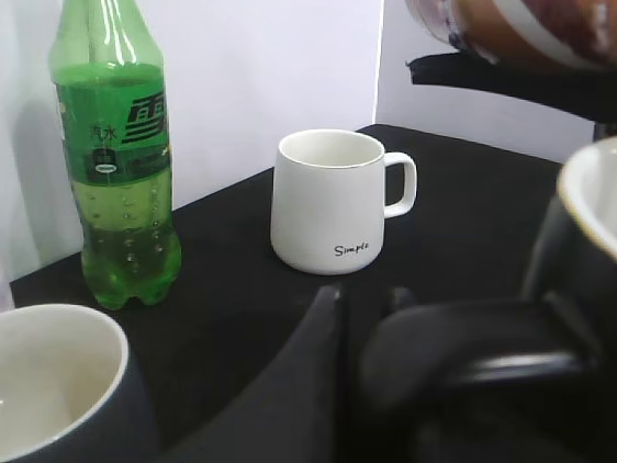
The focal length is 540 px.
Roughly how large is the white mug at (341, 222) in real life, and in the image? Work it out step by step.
Physical size ≈ 12.2 cm
Endpoints: (338, 275), (348, 130)
Apparent size = √((348 - 338)² + (275 - 130)²) = 145 px
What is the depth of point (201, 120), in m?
0.501
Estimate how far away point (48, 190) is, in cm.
39.0
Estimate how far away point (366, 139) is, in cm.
44.2
